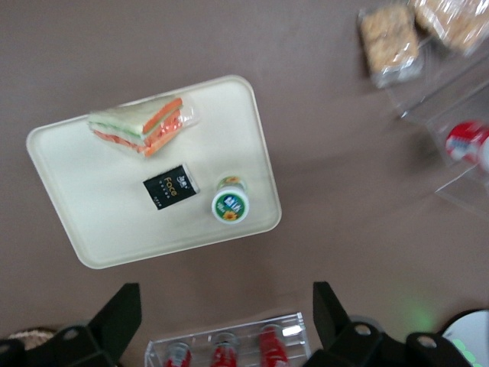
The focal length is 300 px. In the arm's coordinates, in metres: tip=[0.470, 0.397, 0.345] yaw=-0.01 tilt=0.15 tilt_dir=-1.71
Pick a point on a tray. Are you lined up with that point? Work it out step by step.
Tray: pixel (114, 225)
Spot straight below the gripper: (246, 158)
Error right in the picture ≈ -0.234 m
Error up in the picture ≈ -0.114 m
Picture right, in the arm's axes = (cos(yaw), sin(yaw)) = (cos(-0.01), sin(-0.01)) = (1.000, -0.010)
Picture up, in the arm's axes = (-sin(yaw), cos(yaw)) = (0.010, 1.000)
Move = error right * picture right + error up * picture up = -0.234 * (1.000, -0.010) + (-0.114) * (0.010, 1.000) = (-0.235, -0.112) m
Goal = tip + move = (0.470, 0.397) + (-0.235, -0.112) = (0.235, 0.285) m
Distance to move = sqrt((-0.235)^2 + (-0.112)^2) = 0.260 m
Lined up (within 0.02 m)? 0.260 >= 0.02, so no
